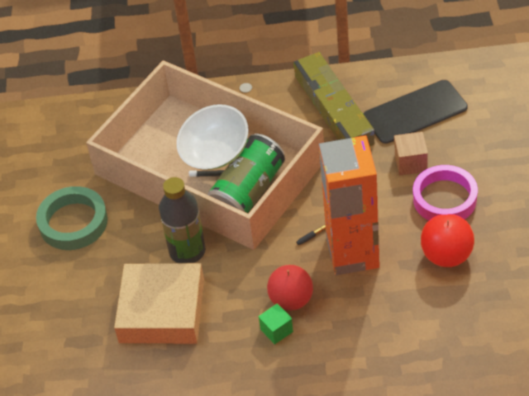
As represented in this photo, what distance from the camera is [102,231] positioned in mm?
2084

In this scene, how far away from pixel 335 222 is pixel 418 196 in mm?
197

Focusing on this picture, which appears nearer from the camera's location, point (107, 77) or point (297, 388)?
point (297, 388)

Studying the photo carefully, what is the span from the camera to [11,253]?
2079 mm

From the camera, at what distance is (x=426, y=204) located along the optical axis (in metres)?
2.04

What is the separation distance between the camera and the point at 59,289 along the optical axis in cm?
202.8

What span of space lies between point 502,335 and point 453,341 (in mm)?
69

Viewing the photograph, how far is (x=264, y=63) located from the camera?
3.50 meters

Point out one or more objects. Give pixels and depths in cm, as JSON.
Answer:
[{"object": "phone", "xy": [416, 110], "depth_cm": 218.3}, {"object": "bottle", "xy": [181, 223], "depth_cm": 196.2}]

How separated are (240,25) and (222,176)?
62.79 inches

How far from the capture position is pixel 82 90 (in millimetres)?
3489

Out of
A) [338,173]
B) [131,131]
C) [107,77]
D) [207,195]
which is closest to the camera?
[338,173]

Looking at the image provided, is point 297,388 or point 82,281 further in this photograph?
point 82,281

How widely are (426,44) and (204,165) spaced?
1.53m

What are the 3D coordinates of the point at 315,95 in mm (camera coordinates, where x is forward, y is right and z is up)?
(2192, 80, 163)

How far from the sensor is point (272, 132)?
2.16 meters

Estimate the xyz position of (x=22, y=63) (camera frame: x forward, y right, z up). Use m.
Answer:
(3.570, -0.623, 0.348)

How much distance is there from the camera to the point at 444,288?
1.97 meters
